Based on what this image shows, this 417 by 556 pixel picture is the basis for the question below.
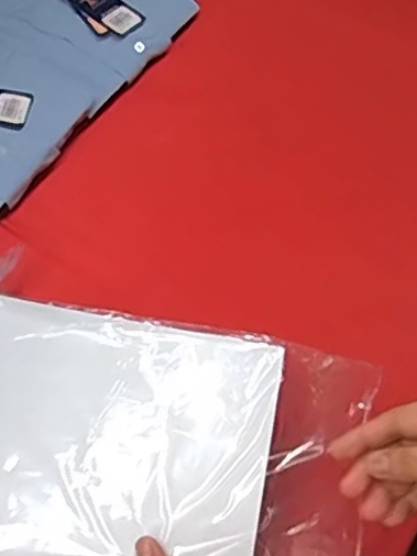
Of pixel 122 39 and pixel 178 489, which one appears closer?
pixel 178 489

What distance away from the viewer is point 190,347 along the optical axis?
0.534 meters

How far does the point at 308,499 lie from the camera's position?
0.501m

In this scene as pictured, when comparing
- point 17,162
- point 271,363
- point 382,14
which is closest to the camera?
point 271,363

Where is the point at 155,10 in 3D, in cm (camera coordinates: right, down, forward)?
(-6.0, -30.5, 75.2)

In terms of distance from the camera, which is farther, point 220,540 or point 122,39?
point 122,39

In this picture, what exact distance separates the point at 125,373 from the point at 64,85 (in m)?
0.339

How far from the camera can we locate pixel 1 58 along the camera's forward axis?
2.323ft

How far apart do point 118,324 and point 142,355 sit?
0.033 metres

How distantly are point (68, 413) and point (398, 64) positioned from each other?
1.759 ft

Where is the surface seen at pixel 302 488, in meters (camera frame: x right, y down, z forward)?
(0.068, 0.155, 0.504)

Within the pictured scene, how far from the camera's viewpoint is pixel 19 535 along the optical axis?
48.5 cm

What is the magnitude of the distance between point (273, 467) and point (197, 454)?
5.7cm

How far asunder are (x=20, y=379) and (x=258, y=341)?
192 mm

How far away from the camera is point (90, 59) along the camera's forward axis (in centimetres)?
72.1

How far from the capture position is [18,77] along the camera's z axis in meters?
0.696

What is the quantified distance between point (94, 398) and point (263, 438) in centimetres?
13.4

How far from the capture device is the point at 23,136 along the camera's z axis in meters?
0.663

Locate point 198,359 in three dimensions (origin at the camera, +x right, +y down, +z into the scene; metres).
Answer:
(-0.008, 0.064, 0.530)

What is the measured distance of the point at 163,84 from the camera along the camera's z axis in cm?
76.3

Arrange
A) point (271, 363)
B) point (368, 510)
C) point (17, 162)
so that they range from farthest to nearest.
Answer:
point (17, 162), point (271, 363), point (368, 510)

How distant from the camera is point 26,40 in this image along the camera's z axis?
0.724 meters

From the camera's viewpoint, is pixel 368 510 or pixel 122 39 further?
pixel 122 39
